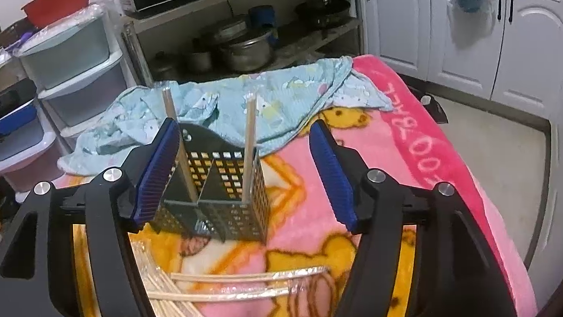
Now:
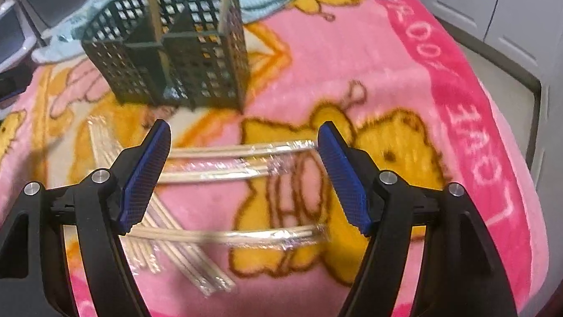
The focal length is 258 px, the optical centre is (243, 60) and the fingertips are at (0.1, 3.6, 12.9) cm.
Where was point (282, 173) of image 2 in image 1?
[299, 291]
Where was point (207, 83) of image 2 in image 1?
[234, 223]
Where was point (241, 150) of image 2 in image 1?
[266, 276]
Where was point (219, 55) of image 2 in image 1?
[245, 213]
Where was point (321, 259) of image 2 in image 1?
out of view
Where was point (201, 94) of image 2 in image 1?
[229, 232]
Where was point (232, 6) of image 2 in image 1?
[254, 172]
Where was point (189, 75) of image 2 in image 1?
[218, 220]
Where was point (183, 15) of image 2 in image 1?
[213, 177]
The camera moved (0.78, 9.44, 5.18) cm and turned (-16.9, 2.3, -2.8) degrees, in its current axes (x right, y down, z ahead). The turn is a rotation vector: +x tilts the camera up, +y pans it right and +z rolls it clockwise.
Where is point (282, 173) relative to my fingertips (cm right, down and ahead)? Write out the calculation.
In image 1: (299, 291)
Lens distortion: too large to triangulate
Depth ≈ 21.8 cm
Right of the camera ≈ 3.5 cm
Down from the camera ≈ 10.3 cm
Offset = (right, down, depth) − fingertips = (3.5, 10.3, 21.8) − (0.1, 3.6, 12.9) = (3.4, 6.7, 8.9) cm
Would the fingertips close on that exact spot? no
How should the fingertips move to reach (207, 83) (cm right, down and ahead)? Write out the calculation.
In image 1: (234, 223)
Lens distortion: too large to triangulate
Depth ≈ 26.5 cm
Right of the camera = (x − centre x) × depth / focal length = (207 − 243) × 26.5 / 258 = -3.7 cm
Down from the camera = (y − centre y) × depth / focal length = (83 − 60) × 26.5 / 258 = 2.4 cm
Offset = (right, down, depth) − fingertips = (-3.7, 2.4, 26.5) − (0.1, 3.6, 12.9) = (-3.8, -1.2, 13.6) cm
Would the fingertips close on that exact spot? no
